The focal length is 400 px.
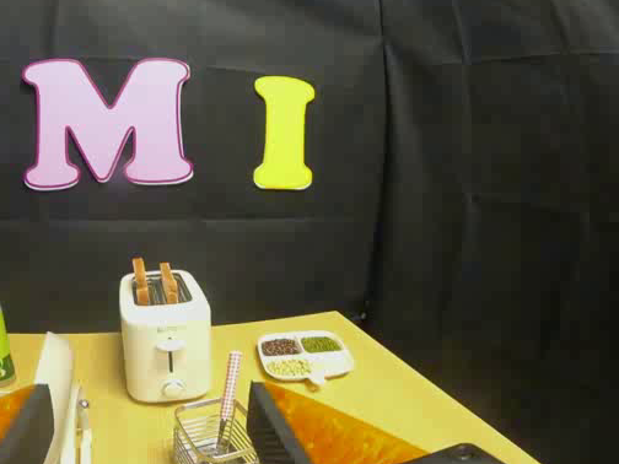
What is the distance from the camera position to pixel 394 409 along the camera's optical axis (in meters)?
0.543

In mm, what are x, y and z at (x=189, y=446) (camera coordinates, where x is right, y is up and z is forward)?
(-98, -246, 336)

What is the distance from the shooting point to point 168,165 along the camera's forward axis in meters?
0.784

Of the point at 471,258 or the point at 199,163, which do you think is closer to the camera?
the point at 199,163

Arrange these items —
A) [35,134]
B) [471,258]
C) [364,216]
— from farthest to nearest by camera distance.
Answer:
1. [364,216]
2. [471,258]
3. [35,134]

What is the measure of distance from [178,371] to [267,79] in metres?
0.736

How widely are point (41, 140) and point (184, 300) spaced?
0.466 m

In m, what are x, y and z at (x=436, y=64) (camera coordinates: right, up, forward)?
(0.385, 0.490, 0.967)

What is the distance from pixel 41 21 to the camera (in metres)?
0.575

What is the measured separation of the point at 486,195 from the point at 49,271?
100.9 centimetres

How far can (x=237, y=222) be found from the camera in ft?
2.932

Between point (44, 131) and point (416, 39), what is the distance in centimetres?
99.0

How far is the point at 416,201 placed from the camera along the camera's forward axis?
3.512 feet

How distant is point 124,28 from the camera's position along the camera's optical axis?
2.219 ft

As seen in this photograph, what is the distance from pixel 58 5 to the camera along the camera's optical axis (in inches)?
23.11

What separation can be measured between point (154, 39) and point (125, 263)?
0.558 meters

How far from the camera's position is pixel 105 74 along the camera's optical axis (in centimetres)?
67.4

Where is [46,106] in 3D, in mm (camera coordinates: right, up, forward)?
(-487, 290, 619)

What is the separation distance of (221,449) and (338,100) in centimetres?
91.4

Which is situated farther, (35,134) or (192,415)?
(35,134)

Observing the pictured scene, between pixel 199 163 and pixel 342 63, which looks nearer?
pixel 199 163

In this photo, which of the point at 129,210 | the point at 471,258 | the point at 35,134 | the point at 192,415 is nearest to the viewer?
the point at 192,415

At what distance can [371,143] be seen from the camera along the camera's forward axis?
1075mm
